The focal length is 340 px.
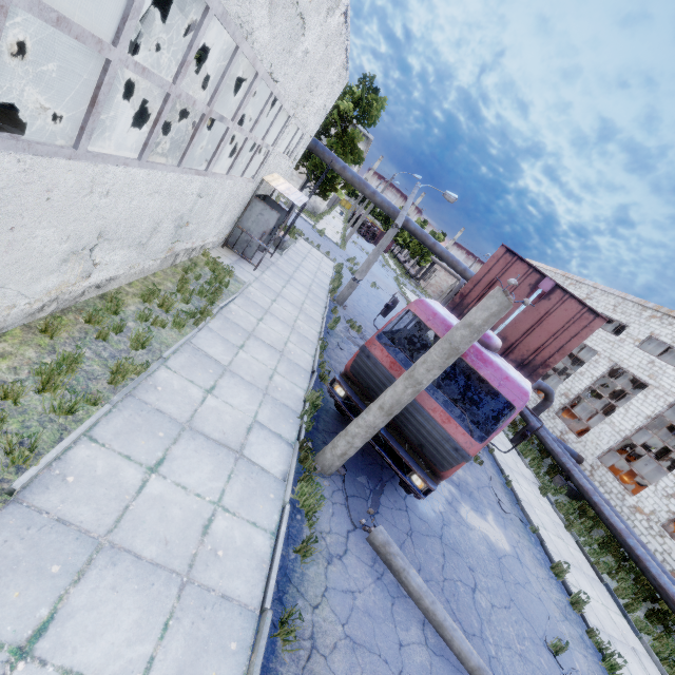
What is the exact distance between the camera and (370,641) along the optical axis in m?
4.70

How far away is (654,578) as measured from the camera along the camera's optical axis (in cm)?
1185

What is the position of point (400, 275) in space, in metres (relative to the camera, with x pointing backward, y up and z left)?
(-50.78, 9.28, -9.44)

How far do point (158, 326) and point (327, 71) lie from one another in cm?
979

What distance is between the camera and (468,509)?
368 inches

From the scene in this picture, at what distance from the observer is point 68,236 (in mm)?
4719

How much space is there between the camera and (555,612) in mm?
8172

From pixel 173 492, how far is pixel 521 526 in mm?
10802

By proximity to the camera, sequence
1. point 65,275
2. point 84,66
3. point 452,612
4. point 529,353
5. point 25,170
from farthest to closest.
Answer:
point 84,66, point 529,353, point 452,612, point 65,275, point 25,170

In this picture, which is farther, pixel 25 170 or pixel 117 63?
pixel 117 63

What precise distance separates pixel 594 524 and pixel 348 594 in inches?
603

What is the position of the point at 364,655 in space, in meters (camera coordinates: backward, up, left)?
(-4.50, -4.24, -0.36)

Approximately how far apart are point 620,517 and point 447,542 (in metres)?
12.5

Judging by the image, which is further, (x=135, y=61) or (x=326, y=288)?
(x=326, y=288)

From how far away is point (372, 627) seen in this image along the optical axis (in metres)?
4.89

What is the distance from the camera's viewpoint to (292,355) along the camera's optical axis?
9.73 meters

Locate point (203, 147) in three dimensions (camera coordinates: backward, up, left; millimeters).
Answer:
(-15492, 8739, 6173)

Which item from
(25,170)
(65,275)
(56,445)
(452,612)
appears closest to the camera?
(25,170)

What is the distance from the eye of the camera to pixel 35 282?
4707 mm

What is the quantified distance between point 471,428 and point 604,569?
10.9 metres

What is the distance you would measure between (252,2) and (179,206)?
3.81 m

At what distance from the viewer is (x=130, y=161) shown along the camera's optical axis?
16.3ft

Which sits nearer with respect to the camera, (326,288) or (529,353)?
(529,353)
